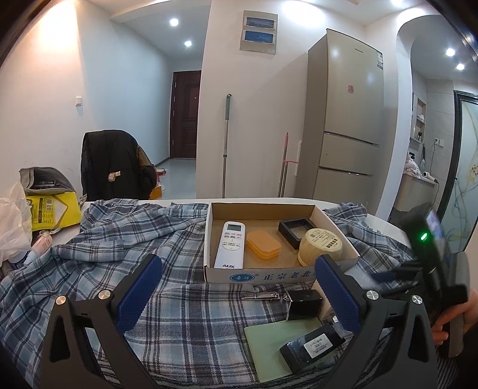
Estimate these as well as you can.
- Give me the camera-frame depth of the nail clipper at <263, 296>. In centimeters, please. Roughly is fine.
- 21 cm
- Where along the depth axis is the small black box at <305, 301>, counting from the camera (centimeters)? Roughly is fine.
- 18 cm
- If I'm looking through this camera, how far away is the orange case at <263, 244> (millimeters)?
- 297 mm
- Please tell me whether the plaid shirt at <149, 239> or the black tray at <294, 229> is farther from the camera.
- The black tray
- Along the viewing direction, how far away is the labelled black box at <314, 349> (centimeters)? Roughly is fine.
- 13 cm
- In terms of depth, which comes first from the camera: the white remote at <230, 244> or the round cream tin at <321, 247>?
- The round cream tin
